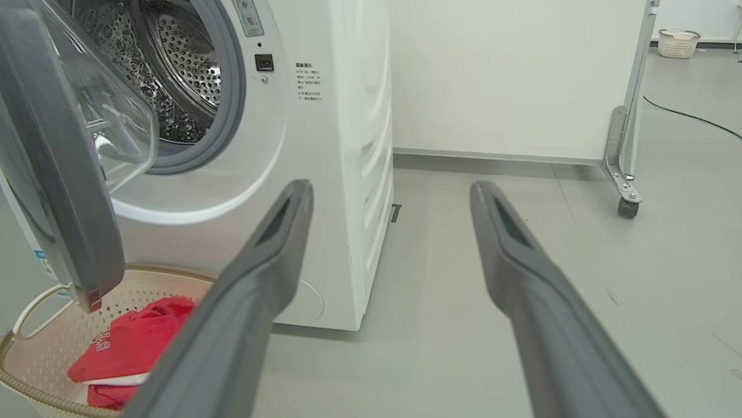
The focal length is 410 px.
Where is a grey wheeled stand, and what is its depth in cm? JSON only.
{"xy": [629, 202], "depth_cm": 94.9}
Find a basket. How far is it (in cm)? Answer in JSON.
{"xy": [34, 355], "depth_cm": 54.1}
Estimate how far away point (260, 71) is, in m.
0.51
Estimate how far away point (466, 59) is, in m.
1.03
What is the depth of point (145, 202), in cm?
60.9
